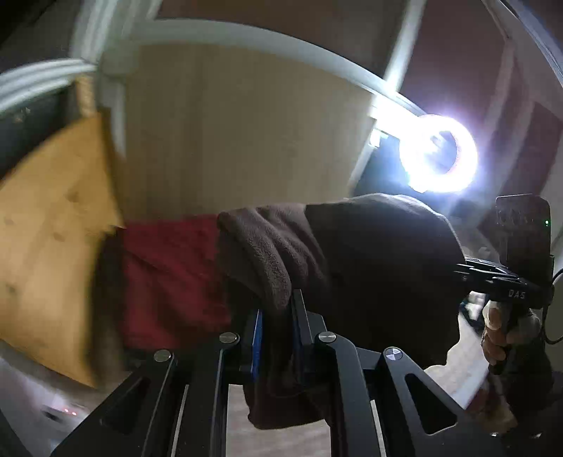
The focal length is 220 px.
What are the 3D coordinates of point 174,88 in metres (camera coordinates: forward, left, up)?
(0.321, 0.209, 0.299)

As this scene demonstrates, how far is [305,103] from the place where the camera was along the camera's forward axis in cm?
40.9

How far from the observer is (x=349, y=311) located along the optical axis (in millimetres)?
126

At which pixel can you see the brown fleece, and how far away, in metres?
(352, 267), 0.136 metres

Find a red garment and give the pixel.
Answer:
(169, 281)

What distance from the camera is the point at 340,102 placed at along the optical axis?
0.427 m

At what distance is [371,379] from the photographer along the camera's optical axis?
0.059m

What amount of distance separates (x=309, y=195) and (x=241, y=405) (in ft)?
1.597

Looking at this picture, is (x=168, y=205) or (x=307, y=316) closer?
(x=307, y=316)

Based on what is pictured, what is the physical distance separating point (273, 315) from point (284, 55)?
0.482 m

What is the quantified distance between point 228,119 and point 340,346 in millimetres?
445

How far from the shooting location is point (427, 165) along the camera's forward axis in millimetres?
606

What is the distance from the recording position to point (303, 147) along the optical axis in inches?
18.46

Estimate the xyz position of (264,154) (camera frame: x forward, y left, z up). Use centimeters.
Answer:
(45.5, 3.1, 18.2)

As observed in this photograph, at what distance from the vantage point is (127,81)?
0.276 m

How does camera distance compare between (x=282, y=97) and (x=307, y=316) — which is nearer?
(x=307, y=316)

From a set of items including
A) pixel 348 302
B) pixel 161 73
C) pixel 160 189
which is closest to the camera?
pixel 348 302

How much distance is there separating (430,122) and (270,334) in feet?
2.583

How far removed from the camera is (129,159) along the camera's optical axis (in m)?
0.373
